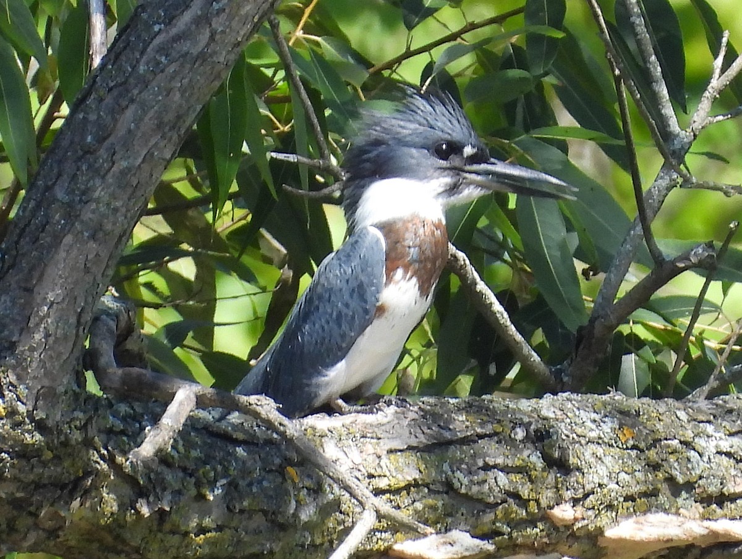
Teleop here, how wide is the thin twig seen at (635, 167) so I can set the jaws? 0.5 centimetres
Depth to the bird, please. 83.3 centimetres
